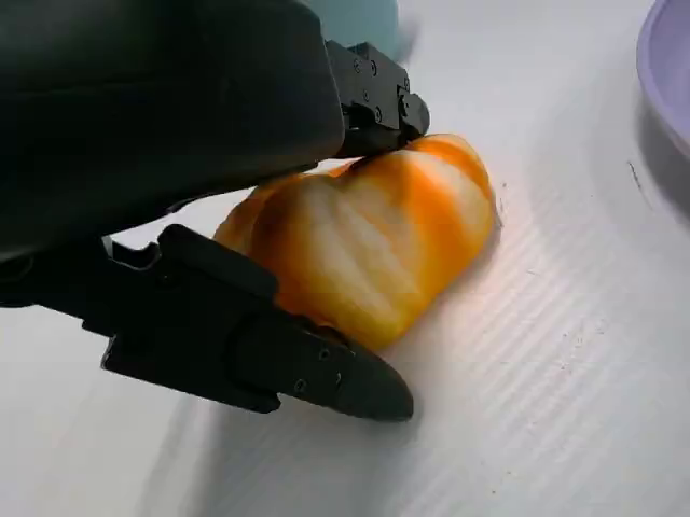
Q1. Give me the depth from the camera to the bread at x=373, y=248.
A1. Maybe 126 mm.

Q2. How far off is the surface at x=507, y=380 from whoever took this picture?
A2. I'd estimate 118 mm.

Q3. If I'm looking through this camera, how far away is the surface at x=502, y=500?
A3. I'd estimate 102 mm.

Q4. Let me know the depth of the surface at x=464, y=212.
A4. I'd say 132 mm.

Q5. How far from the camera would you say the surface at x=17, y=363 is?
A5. I'd say 264 mm.

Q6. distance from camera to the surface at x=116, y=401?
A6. Around 195 mm.

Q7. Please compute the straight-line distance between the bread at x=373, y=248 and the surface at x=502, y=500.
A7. Roughly 73 mm in a straight line.

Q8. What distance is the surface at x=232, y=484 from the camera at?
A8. The camera is 140 mm from the surface at x=232, y=484.

